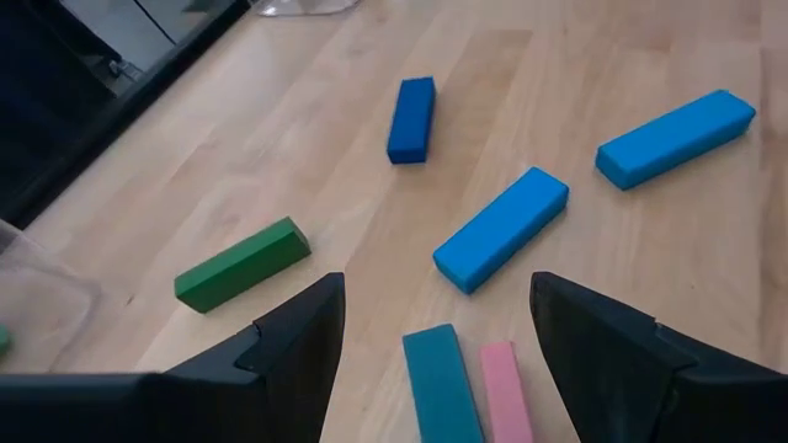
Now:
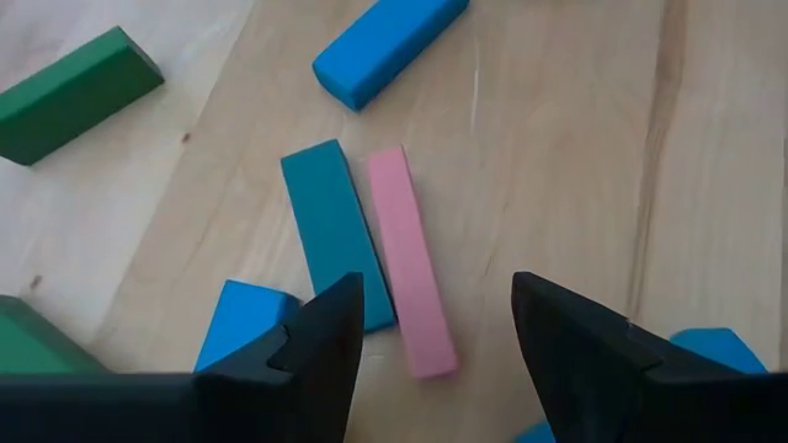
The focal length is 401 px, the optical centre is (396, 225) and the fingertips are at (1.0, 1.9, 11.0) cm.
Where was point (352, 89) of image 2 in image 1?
[466, 279]
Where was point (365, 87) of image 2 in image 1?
[476, 277]
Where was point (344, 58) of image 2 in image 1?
[460, 252]
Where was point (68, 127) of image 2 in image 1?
[238, 285]
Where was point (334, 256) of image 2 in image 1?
[443, 423]
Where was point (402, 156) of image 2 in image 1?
[511, 351]
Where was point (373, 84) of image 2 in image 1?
[483, 273]
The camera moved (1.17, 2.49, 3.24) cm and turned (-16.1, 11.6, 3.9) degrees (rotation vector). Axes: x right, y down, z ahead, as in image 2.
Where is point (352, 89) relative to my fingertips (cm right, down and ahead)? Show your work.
Same point in image 1: (466, 279)
Lens distortion: small
With the camera's turn undone = (466, 279) rotated by (16.1, -11.6, -3.9) degrees = (383, 163)
Disparity in y = 163 - 89 = 74 px
Pixels from centre = 163 - 225 = -62 px
Depth = (focal length * move down - pixels from centre * move ahead) / disparity = (401 * 2.49 - (-62) * 3.24) / 74 = (998.49 - (-200.88)) / 74 = 1199.37 / 74 = 16.2 cm
Right of the camera = (x - centre x) * depth / focal length = (352 - 396) * 16.2 / 401 = -1.8 cm
Down from the camera = (y - centre y) * depth / focal length = (89 - 225) * 16.2 / 401 = -5.5 cm
Offset = (right, down, depth) - fingertips = (-1.8, -5.5, 16.2) - (1.0, 1.9, 11.0) = (-2.8, -7.4, 5.2) cm
Between the fingers? no
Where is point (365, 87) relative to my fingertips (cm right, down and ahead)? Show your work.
Same point in image 1: (476, 277)
Lens distortion: small
With the camera's turn undone = (476, 277) rotated by (16.1, -11.6, -3.9) degrees = (393, 161)
Disparity in y = 161 - 87 = 74 px
Pixels from centre = 161 - 225 = -64 px
Depth = (focal length * move down - pixels from centre * move ahead) / disparity = (401 * 2.49 - (-64) * 3.24) / 74 = (998.49 - (-207.36)) / 74 = 1205.85 / 74 = 16.3 cm
Right of the camera = (x - centre x) * depth / focal length = (365 - 396) * 16.3 / 401 = -1.3 cm
Down from the camera = (y - centre y) * depth / focal length = (87 - 225) * 16.3 / 401 = -5.6 cm
Offset = (right, down, depth) - fingertips = (-1.3, -5.6, 16.3) - (1.0, 1.9, 11.0) = (-2.3, -7.5, 5.3) cm
Between the fingers? no
